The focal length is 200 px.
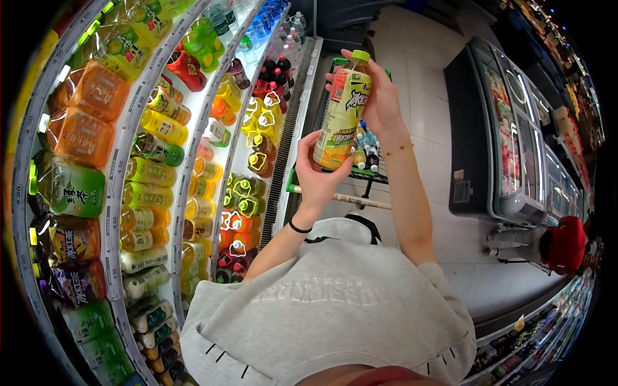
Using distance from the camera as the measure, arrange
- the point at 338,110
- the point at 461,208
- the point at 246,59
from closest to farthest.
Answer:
the point at 338,110, the point at 246,59, the point at 461,208

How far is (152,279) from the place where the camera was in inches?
16.29

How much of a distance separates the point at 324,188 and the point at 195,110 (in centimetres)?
51.6

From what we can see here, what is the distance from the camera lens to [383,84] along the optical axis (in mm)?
266

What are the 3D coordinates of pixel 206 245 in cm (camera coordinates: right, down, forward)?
(-44.5, 23.3, 77.1)

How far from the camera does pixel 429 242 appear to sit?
355 mm

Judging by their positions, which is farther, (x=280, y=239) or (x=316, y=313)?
(x=280, y=239)

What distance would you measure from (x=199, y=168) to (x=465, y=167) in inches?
89.21

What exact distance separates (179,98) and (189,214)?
1.380ft

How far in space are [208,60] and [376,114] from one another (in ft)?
1.86

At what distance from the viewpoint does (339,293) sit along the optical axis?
27.7 cm

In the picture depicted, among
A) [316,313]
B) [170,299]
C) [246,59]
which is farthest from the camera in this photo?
[246,59]

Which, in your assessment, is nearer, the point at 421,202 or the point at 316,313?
the point at 316,313

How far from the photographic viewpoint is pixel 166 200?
0.48 metres

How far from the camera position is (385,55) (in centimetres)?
192.0

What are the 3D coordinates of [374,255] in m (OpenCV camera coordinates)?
(0.148, 0.140, 0.409)

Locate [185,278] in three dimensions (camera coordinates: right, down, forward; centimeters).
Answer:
(-52.0, 36.5, 66.2)

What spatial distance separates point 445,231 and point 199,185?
2108 mm

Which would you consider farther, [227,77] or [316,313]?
[227,77]

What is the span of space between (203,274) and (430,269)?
0.89 m

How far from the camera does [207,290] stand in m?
0.31

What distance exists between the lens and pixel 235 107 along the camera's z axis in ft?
2.63

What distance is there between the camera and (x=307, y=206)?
37.4cm
